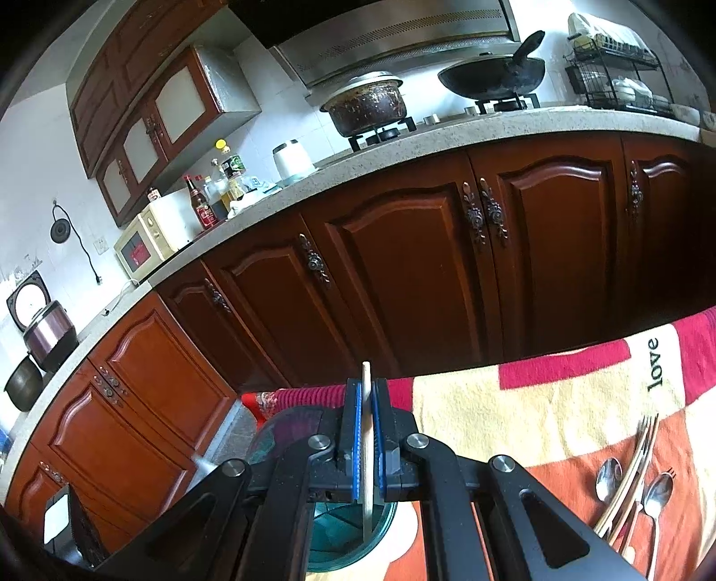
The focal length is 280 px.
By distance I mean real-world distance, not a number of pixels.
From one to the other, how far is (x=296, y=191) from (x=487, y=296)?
1.701ft

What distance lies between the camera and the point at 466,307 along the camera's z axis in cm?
66.7

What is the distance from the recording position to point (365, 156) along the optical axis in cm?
48.3

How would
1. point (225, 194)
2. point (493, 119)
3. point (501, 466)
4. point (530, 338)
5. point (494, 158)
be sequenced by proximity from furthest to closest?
point (225, 194), point (530, 338), point (494, 158), point (493, 119), point (501, 466)

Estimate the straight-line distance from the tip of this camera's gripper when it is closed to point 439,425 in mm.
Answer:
171

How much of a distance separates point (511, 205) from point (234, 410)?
4.548ft

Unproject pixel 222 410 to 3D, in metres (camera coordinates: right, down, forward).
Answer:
(-0.664, 0.446, 1.146)

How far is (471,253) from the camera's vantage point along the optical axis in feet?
1.901

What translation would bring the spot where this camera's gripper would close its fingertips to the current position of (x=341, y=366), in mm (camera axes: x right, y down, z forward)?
(-67, 129, 786)

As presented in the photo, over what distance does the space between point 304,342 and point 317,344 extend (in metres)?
0.045

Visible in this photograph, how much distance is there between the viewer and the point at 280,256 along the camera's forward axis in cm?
69.5

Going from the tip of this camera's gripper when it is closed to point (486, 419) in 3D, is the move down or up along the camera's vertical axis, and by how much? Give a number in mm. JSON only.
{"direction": "down", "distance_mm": 66}

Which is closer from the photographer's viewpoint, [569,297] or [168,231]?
[569,297]

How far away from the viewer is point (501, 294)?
619 mm

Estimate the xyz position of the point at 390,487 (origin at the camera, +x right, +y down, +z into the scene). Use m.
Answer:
(0.008, 0.048, 0.066)

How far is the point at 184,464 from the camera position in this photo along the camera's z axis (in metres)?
0.875

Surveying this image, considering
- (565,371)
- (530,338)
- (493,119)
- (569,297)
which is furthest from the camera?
(530,338)

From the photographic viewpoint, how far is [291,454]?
7.4 cm

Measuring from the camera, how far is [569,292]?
559 mm

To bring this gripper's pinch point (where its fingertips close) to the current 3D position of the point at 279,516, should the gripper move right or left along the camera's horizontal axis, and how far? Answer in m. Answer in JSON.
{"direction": "left", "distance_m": 0.020}

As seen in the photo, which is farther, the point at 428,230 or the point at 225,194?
the point at 225,194

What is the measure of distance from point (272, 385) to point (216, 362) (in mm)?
291

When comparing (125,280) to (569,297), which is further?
(125,280)

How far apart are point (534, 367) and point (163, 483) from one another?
126.7cm

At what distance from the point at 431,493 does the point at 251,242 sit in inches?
29.32

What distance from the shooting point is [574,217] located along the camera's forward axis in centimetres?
45.0

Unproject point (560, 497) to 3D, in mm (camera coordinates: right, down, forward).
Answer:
(184, 166, 162)
